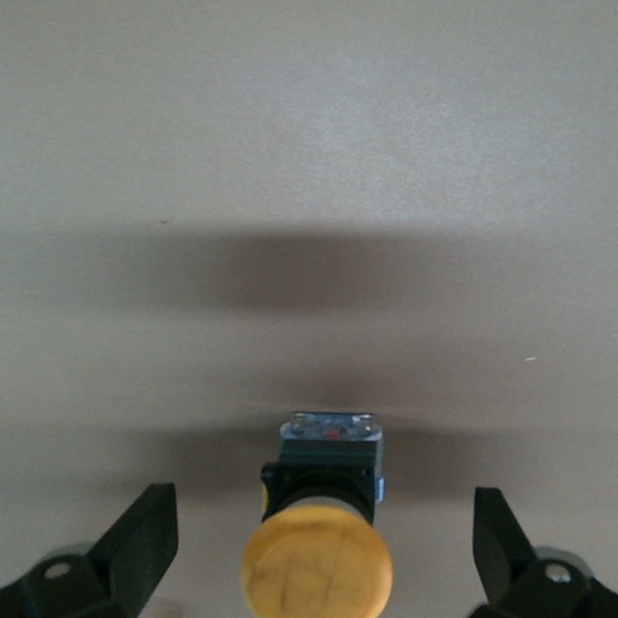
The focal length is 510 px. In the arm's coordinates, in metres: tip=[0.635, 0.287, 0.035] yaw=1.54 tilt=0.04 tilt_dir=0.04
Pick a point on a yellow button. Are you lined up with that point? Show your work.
Yellow button: at (314, 566)
Spot straight below the gripper: (330, 500)
Offset right in the picture ≈ -0.001 m
Offset up in the picture ≈ 0.004 m
Picture right, in the arm's axes = (cos(yaw), sin(yaw)) = (cos(1.54), sin(1.54)) = (0.031, 1.000)
Picture up, in the arm's axes = (-sin(yaw), cos(yaw)) = (-1.000, 0.031)
Move = offset right * picture right + offset up * picture up = -0.001 * (0.031, 1.000) + 0.004 * (-1.000, 0.031) = (-0.004, -0.001) m
Target = tip + move = (0.635, 0.287) + (-0.004, -0.001) = (0.631, 0.286) m
Length of the move = sqrt((-0.004)^2 + (-0.001)^2) = 0.004 m
Lined up (within 0.02 m)? 0.004 < 0.02, so yes
